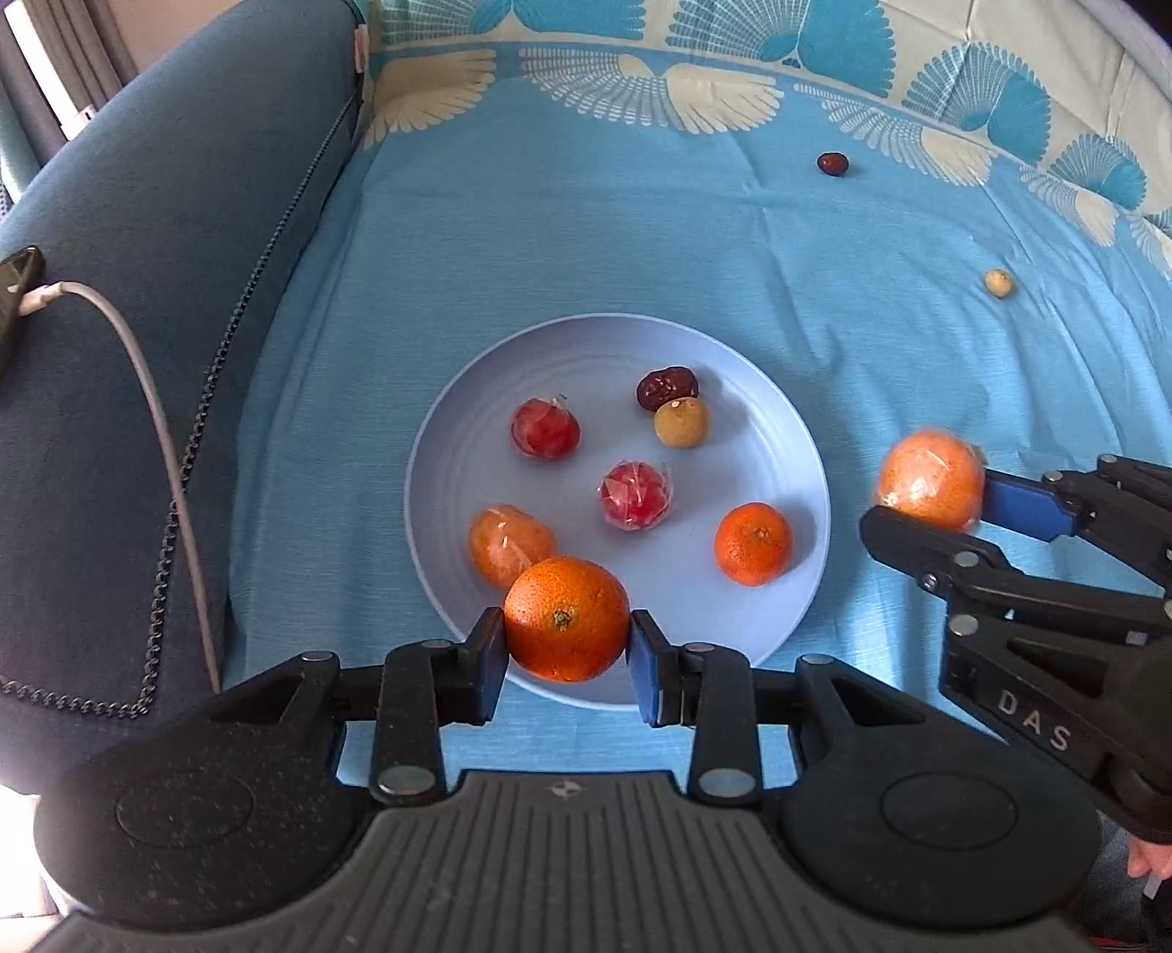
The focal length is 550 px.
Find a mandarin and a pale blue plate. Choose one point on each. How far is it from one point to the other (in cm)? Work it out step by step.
Mandarin: at (753, 543), depth ≈ 22.8 cm
Pale blue plate: at (440, 470), depth ≈ 24.9 cm
Offset in the image plane ≈ 14.4 cm
Depth offset = 24.9 - 22.8 = 2.1 cm
Total distance = √(offset in the image plane² + depth offset²) = √(14.4² + 2.1²) = 14.6 cm
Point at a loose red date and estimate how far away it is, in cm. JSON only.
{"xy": [832, 163], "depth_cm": 37.5}
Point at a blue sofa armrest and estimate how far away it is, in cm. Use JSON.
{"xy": [147, 308], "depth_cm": 18.8}
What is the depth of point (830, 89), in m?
0.44
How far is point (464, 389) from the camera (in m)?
0.26
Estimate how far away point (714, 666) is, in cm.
9.4
